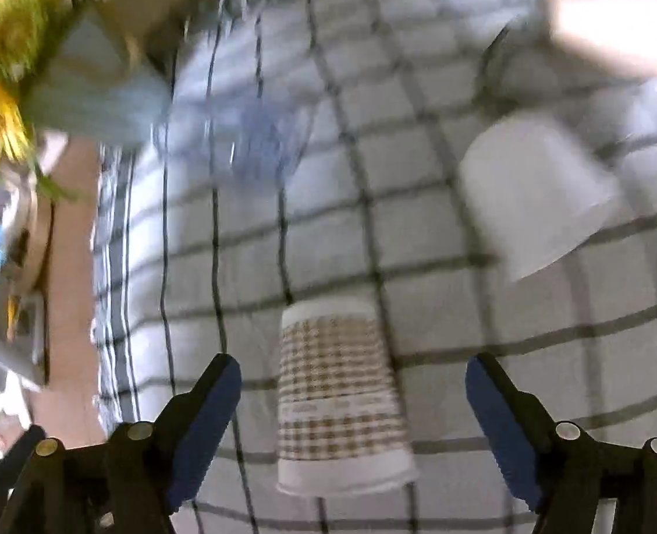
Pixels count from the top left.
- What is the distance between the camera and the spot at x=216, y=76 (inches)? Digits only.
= 12.4
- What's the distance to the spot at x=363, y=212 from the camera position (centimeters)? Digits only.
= 22.0
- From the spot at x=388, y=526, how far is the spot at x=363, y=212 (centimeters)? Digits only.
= 19.7
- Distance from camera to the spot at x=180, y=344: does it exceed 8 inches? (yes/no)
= yes
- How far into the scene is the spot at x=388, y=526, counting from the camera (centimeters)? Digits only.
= 17.3
